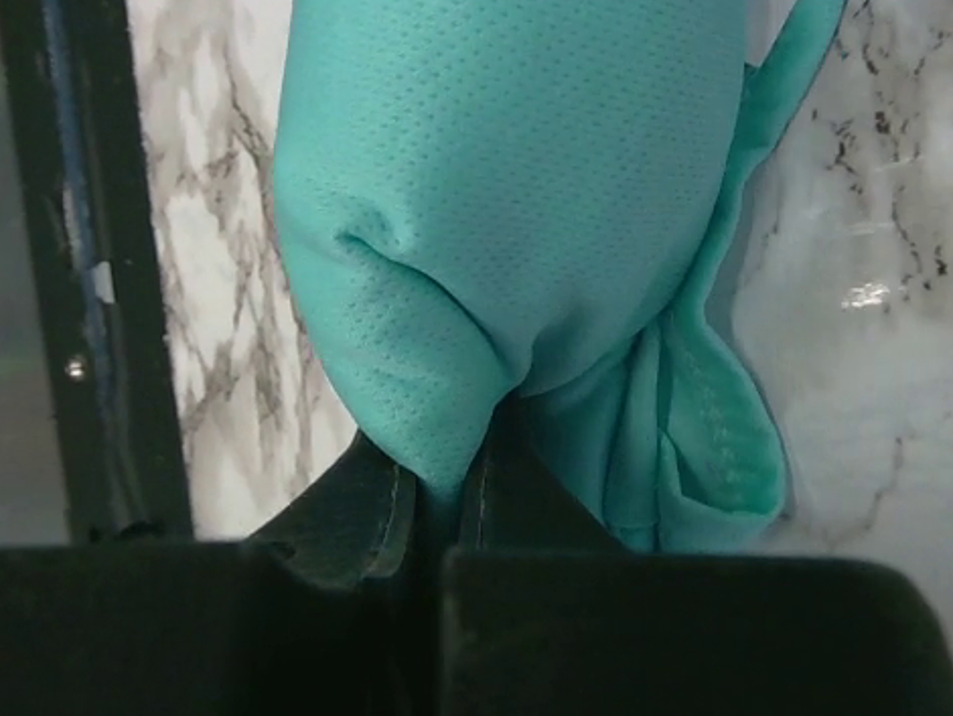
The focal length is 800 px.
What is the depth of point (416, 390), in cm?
9.9
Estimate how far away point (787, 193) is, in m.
0.124
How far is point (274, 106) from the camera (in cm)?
21.7
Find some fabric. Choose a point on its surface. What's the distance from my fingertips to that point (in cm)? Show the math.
Where the fingertips would meet: pixel (457, 403), depth ≈ 14.9 cm
Fabric: pixel (528, 126), depth ≈ 9.6 cm
Ahead = object depth - fingertip depth = 9.6 - 14.9 = -5.3 cm
Right of the fingertips ≈ 1.1 cm
Down from the fingertips ≈ -4.0 cm
Straight-line distance = √(ahead² + right² + down²) = √((-5.3)² + 1.1² + (-4.0)²) = 6.7 cm
